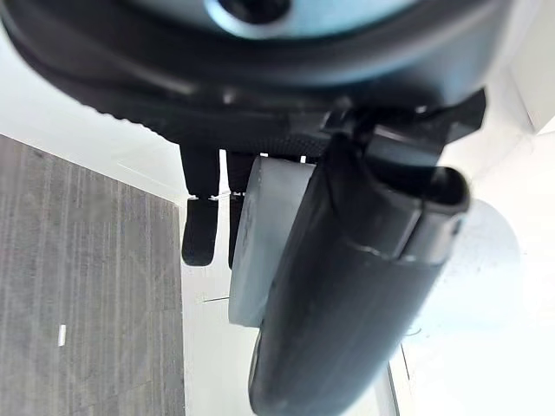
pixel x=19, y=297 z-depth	21.7 inches
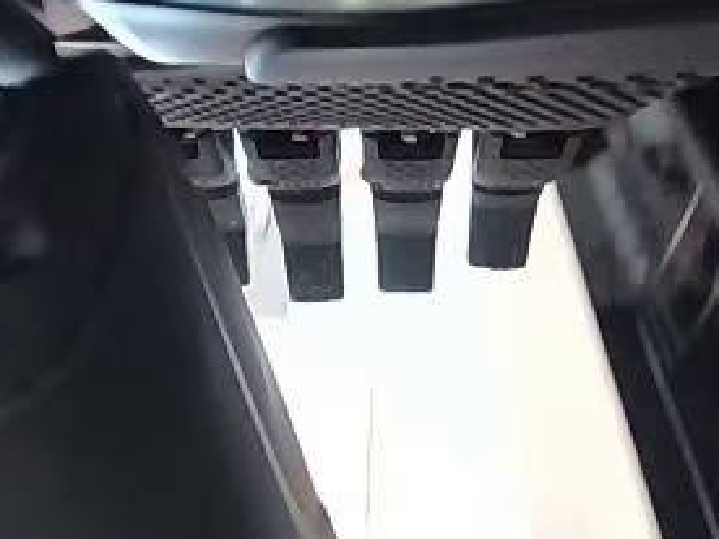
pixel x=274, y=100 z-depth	3.2 inches
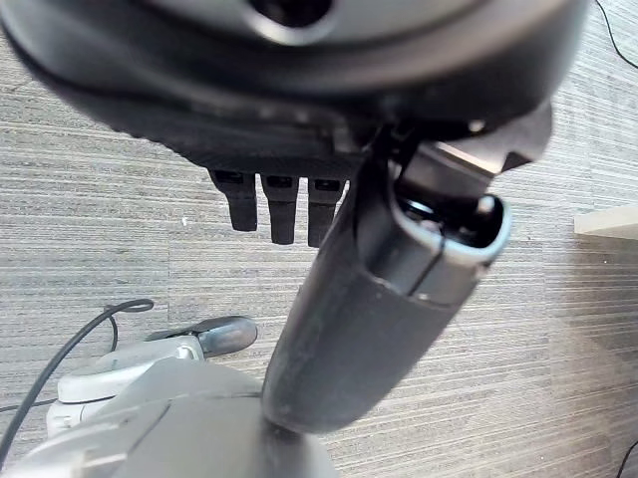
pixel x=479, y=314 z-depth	30.3 inches
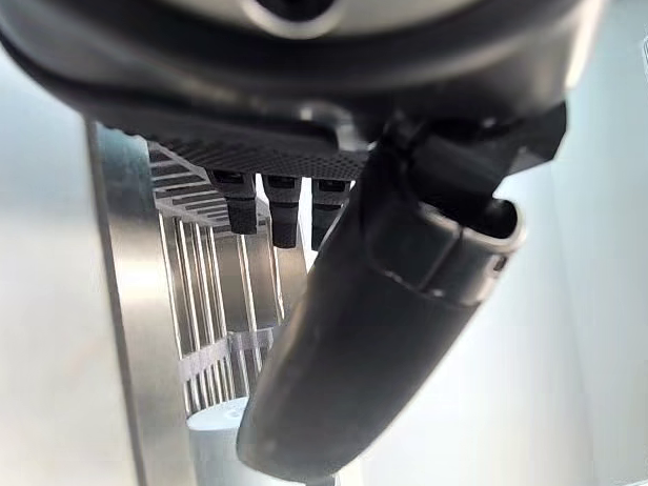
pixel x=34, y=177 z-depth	4.2 inches
